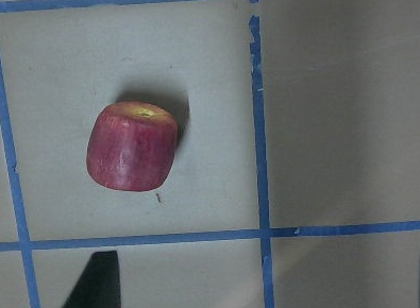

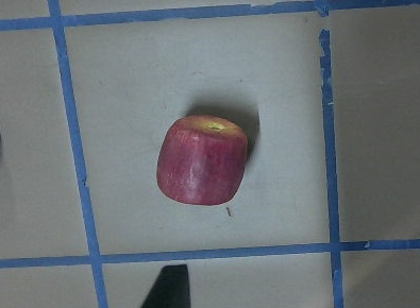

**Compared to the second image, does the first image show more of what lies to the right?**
yes

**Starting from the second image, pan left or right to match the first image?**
right

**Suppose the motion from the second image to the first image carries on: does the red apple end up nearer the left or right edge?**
left

